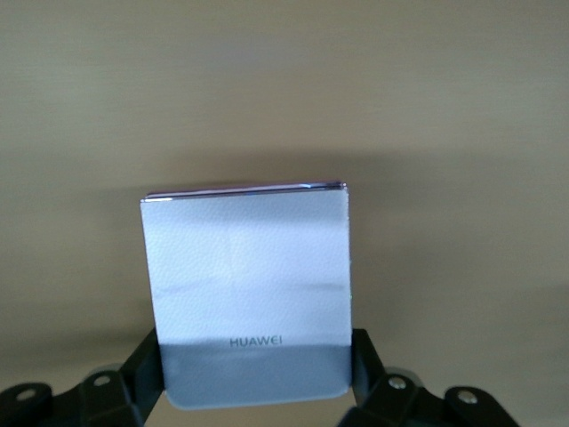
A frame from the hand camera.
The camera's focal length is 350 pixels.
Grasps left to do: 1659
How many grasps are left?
There are 1659 grasps left to do.
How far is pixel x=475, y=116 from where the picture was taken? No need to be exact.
187 millimeters
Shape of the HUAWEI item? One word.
Square
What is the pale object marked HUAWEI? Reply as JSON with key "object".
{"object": "phone"}
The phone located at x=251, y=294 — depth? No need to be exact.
124 millimeters
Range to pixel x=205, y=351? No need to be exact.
126 millimeters
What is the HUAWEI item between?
It is between the two black gripper fingers.
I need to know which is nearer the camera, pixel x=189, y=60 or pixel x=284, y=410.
Pixel x=189, y=60
